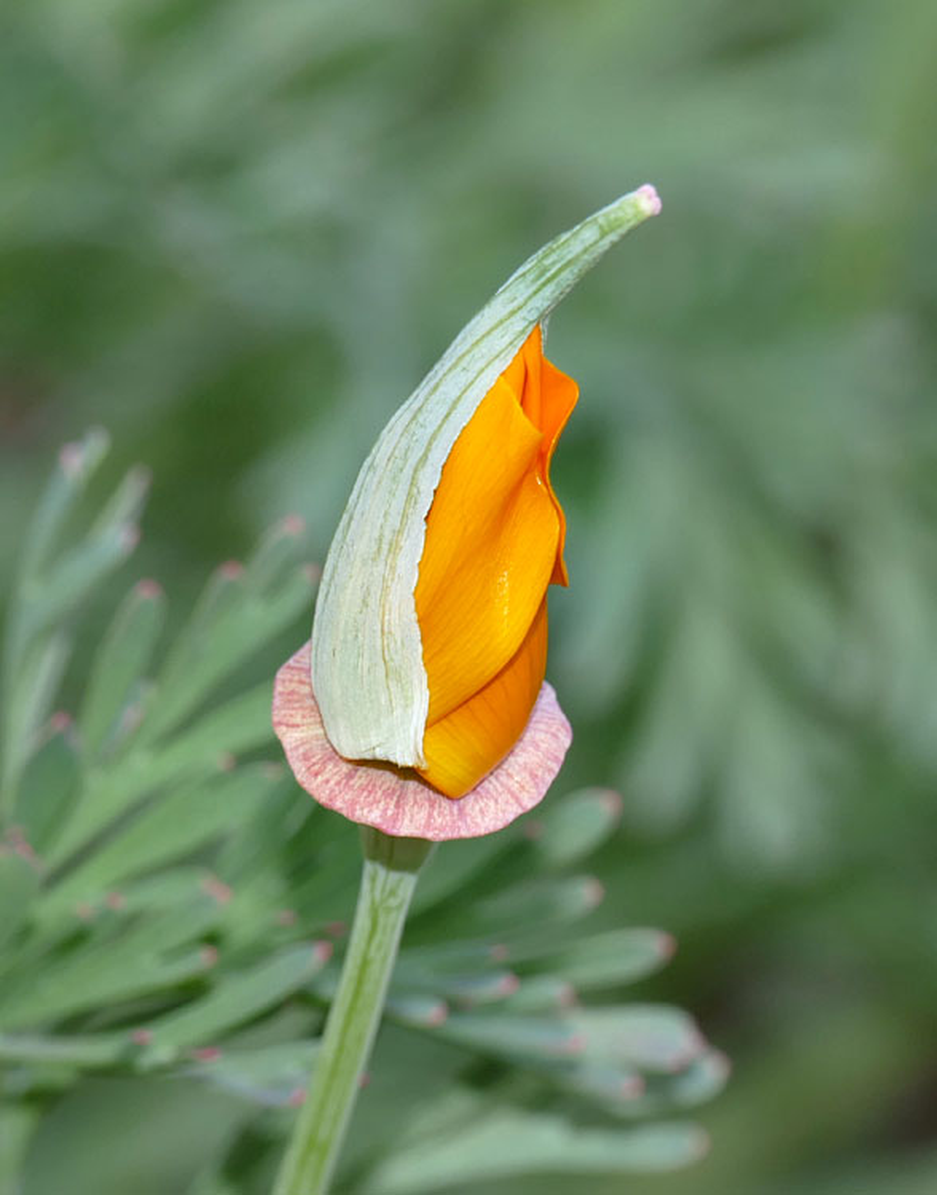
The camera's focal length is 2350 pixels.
- Give me the range from the camera to the pinkish ring under petals. Use a full sentence.
- The distance from the camera to the pinkish ring under petals is 4.7 inches.
- How much distance separates the camera from the crumpled orange petal @ (x=491, y=571)? Use a full sentence.
- Measured from the camera, the crumpled orange petal @ (x=491, y=571) is 4.6 inches away.
- How far away does the unopened flower sit from the point where this was shot? Use a full sentence.
- Along the camera's viewing axis, the unopened flower is 4.6 inches out.
- At what distance from the camera does the pale green sepal appear? Use a full sentence.
- The camera is separated from the pale green sepal by 4.4 inches.
- For this image, determine the depth of point (x=451, y=791). Use a full sentence.
- The z-distance from the camera to point (x=451, y=791) is 4.7 inches.
- From where this photo was taken, how far away is point (x=529, y=461)? Use a full sentence.
- The camera sees point (x=529, y=461) at a depth of 4.5 inches.
